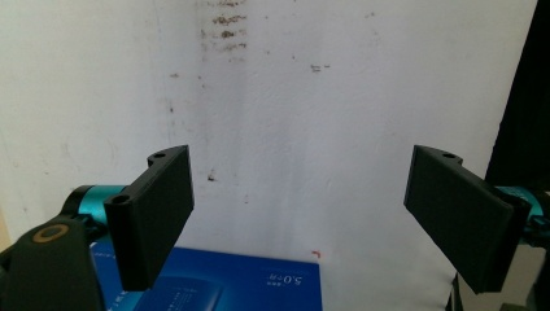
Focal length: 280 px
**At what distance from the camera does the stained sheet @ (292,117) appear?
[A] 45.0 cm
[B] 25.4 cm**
B

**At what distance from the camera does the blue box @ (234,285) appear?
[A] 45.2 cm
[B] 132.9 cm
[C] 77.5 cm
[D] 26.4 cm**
D

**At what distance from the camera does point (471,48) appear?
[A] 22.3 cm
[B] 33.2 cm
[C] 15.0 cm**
A

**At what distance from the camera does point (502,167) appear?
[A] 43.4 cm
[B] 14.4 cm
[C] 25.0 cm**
C

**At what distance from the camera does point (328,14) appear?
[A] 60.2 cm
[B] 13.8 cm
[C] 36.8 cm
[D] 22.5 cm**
D

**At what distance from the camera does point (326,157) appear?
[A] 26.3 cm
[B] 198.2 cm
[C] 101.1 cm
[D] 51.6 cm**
A

